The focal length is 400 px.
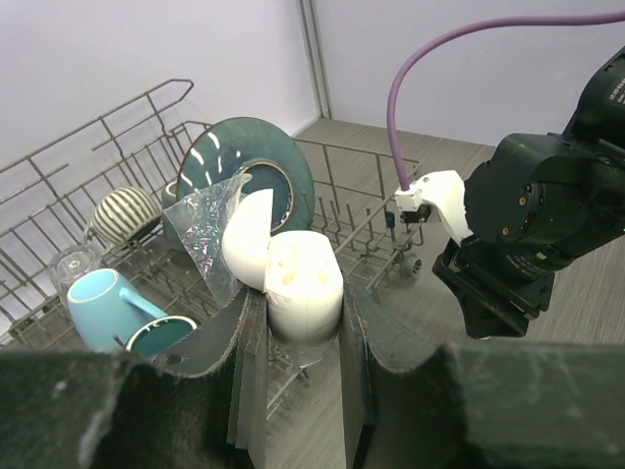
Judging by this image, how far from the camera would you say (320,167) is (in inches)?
31.91

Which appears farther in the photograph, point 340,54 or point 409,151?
point 340,54

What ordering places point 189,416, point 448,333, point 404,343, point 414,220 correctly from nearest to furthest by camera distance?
1. point 189,416
2. point 404,343
3. point 414,220
4. point 448,333

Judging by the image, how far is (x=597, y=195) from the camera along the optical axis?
250 millimetres

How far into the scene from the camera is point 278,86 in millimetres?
908

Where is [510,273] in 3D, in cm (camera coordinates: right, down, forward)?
(16.5, 3.2, 33.1)

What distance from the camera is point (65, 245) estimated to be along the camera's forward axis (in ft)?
2.130

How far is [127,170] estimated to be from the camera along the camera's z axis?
691 millimetres

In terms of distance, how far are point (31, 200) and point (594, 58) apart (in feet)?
2.918

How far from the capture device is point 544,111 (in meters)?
0.699

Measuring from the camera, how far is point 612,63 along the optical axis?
0.845 ft

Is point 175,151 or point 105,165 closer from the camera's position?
point 105,165

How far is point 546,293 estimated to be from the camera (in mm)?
350

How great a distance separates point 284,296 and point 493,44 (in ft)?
2.468

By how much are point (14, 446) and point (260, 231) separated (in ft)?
0.314

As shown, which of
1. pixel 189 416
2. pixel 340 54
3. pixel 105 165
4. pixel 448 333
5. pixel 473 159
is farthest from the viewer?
pixel 340 54

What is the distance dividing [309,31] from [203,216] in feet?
2.946

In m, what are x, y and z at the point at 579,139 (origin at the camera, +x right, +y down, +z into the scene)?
(0.183, -0.065, 0.270)

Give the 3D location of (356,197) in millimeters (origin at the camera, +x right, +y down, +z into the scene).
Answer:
(78, -65, 708)

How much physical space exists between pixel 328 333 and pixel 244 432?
0.047 meters

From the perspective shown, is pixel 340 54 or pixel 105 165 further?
pixel 340 54

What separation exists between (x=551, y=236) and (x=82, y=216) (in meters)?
0.666

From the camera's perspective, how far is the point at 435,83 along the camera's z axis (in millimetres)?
804
